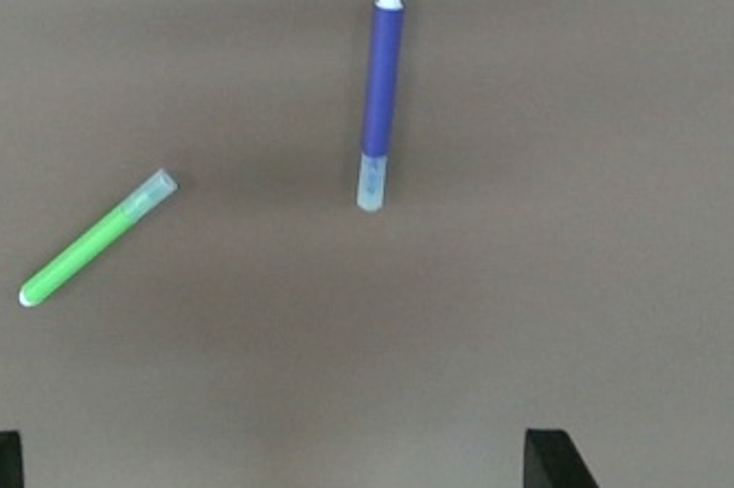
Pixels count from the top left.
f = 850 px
In a horizontally flipped copy of this photo, is the purple pen at column 388, row 16 to the left or right of the green pen at column 158, row 187?
left
If the purple pen at column 388, row 16 is nudged a bit to the right in the camera view, does the horizontal gap between it and the green pen at column 158, row 187 shrink?
no
Scrolling through this picture from its upper end, which of the green pen at column 158, row 187 or the purple pen at column 388, row 16 do you come across first?
the purple pen
